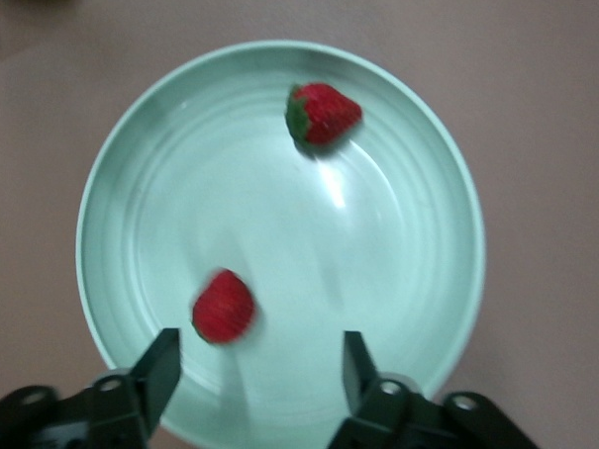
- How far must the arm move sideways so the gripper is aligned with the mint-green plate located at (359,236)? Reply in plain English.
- Approximately 4.8 cm right.
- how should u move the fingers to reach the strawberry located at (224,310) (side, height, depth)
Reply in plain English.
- You'd move 1.9 cm left, 1.4 cm up and 2.4 cm forward.
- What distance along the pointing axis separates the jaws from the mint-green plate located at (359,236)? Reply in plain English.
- Around 3.3 cm to go.
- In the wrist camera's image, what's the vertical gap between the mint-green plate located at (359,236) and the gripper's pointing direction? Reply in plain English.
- 4.9 cm up relative to the gripper axis.
